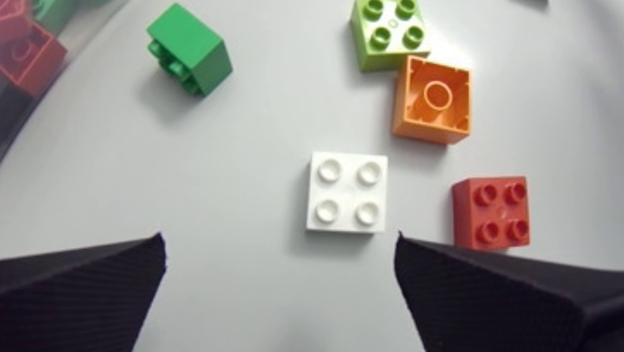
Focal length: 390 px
Question: If the dark green brick at (190, 47) were mistakenly moved to exactly where the four-stud light green brick at (390, 31) is, would it shift to the right or left?
Answer: right

Question: A tray lid slides in from the camera's right side. Which is hidden last: the white brick at (349, 192) or the red brick at (490, 209)?
Answer: the white brick

Question: With the camera turned upside down around its lens axis, which side of the red brick at (490, 209) would the white brick at (349, 192) be on, left or right?
Answer: right

Question: For someone facing the lens head-on, which arm, left or right, could reach the orange brick at (435, 97) without crossing their body?
Answer: left

